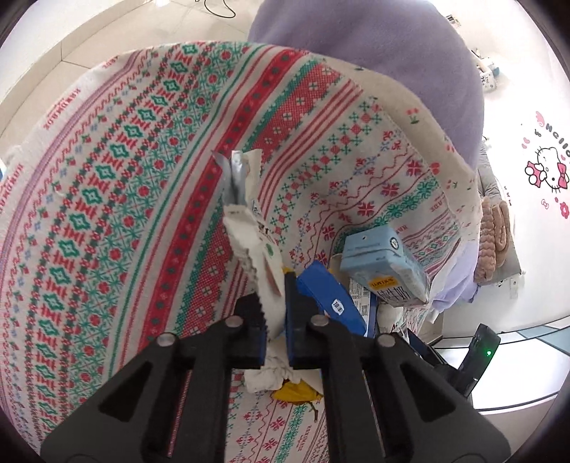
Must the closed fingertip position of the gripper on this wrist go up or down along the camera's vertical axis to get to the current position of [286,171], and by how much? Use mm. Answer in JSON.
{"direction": "up", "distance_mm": 77}

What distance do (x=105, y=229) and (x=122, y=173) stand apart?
3.7 centimetres

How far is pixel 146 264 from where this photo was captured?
4.53 inches

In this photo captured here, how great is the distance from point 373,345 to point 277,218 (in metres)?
0.122

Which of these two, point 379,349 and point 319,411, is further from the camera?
point 319,411

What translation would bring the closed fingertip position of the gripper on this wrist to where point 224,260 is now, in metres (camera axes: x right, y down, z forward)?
(-0.036, -0.012, 0.016)

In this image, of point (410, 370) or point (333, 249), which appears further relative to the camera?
point (333, 249)

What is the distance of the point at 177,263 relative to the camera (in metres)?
0.127

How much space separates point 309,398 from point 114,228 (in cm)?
19.2

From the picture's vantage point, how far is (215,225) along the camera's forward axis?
0.480ft

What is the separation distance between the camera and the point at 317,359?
0.067 metres

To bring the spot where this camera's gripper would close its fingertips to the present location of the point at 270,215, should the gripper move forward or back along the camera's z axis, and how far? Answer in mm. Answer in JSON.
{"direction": "forward", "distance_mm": 39}

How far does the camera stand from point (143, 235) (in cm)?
11.7

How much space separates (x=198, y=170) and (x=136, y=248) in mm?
68

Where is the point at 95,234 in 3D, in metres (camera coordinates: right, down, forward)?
(-0.109, 0.005, 0.097)

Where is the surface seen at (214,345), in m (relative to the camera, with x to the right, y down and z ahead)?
(-0.021, 0.041, 0.066)

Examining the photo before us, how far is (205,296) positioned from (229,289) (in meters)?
0.018

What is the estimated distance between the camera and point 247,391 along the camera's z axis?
0.433 feet

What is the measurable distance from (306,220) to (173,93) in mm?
151

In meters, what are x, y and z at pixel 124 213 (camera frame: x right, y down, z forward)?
(-0.094, -0.008, 0.111)

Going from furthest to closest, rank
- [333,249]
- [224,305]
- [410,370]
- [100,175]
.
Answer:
[333,249] > [224,305] > [100,175] > [410,370]

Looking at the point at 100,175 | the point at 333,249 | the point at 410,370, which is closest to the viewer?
the point at 410,370

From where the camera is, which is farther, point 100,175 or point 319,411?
point 319,411

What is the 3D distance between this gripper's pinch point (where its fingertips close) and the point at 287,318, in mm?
45

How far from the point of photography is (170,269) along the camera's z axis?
12.4 cm

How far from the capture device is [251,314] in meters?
0.087

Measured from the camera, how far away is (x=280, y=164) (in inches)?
6.45
